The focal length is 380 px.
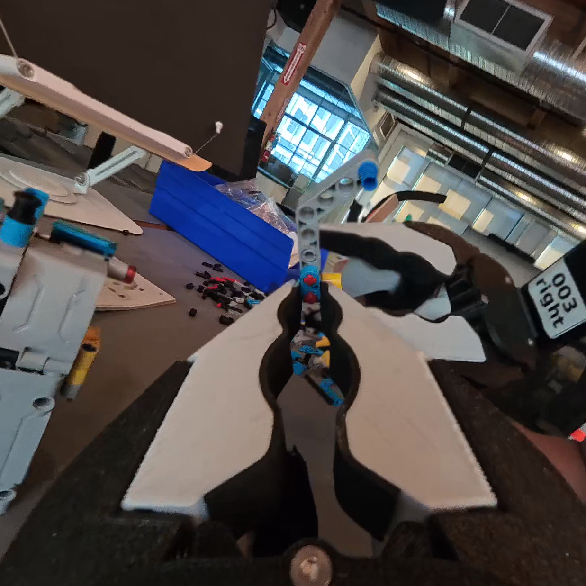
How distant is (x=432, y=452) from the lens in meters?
0.068

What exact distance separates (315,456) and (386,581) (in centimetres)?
27.4

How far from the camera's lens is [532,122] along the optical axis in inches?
179.21

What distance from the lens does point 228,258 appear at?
0.654m

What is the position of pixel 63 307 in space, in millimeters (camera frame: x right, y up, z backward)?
(-78, -7, -136)

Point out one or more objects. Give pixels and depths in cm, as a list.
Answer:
- bent grey beam (312, 231): 13.9 cm
- blue pin (367, 172): 12.1 cm
- wooden board (58, 98): 39.4 cm
- blue bin (216, 221): 65.2 cm

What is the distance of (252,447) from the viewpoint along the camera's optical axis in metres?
0.071

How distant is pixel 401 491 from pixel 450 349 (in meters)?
0.133

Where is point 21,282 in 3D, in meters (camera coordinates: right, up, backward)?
(-0.086, 0.002, -0.129)

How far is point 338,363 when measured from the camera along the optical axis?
0.105 m

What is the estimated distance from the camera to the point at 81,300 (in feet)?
0.454

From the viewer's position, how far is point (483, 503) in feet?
0.194

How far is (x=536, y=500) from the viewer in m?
0.059
